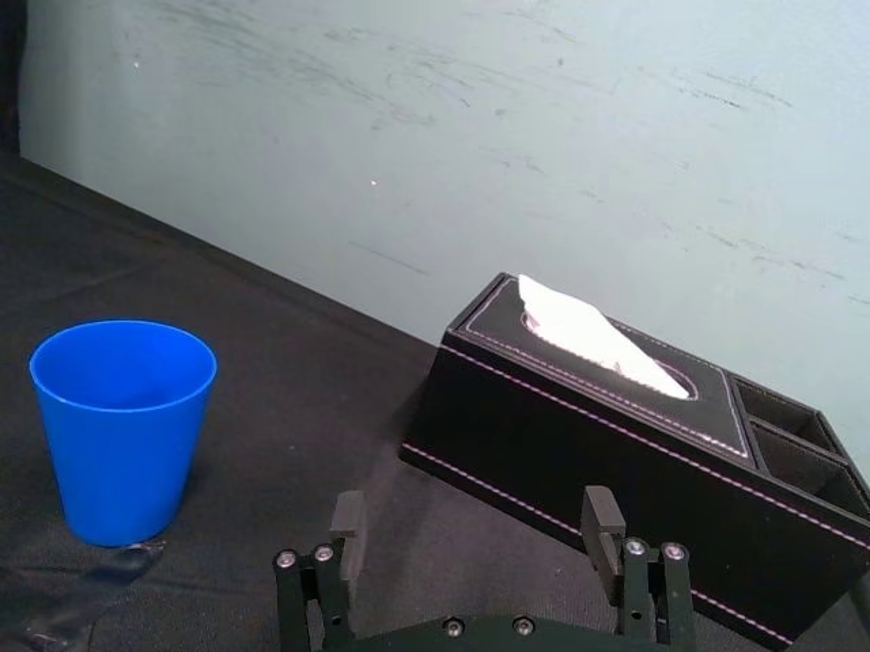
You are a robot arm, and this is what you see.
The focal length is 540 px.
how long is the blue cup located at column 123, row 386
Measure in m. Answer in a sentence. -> The estimate for the length of the blue cup located at column 123, row 386 is 0.094 m.
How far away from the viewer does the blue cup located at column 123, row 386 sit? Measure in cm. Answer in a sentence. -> The z-distance from the camera to the blue cup located at column 123, row 386 is 24.0 cm.
